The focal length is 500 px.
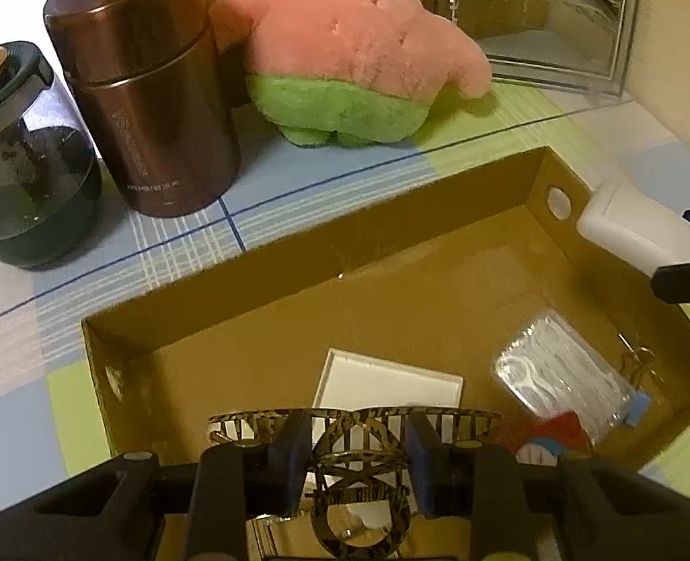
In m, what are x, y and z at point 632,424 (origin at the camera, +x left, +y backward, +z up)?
(-0.184, -0.274, -0.091)

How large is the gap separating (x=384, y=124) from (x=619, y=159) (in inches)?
9.35

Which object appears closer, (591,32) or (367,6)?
(367,6)

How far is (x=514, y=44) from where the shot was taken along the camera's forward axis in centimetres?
45.4

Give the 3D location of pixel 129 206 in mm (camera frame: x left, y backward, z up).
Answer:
(184, -399, 64)

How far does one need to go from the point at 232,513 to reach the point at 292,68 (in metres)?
0.338

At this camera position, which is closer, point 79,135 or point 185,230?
point 79,135

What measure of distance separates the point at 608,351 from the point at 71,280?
0.407m

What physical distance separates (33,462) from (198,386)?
0.132 m

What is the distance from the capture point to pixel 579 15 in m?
0.420

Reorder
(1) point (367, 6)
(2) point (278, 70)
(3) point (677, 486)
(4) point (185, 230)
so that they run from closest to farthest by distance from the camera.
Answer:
(3) point (677, 486)
(1) point (367, 6)
(2) point (278, 70)
(4) point (185, 230)

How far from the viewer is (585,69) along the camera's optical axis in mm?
457

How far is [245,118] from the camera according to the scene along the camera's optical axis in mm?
453

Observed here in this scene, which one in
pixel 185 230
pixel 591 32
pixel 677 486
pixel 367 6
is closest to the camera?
pixel 677 486

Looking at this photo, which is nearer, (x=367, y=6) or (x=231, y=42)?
(x=367, y=6)

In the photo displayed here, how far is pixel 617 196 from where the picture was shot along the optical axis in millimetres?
210

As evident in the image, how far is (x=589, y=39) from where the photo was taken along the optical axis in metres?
0.435

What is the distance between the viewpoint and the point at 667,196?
0.402 meters

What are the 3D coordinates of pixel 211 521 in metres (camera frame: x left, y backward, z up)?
(0.021, -0.070, -0.037)

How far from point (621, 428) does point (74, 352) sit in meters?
0.380

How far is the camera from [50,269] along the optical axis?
36.2 centimetres

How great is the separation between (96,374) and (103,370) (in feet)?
0.043

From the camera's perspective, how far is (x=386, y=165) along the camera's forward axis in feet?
1.364
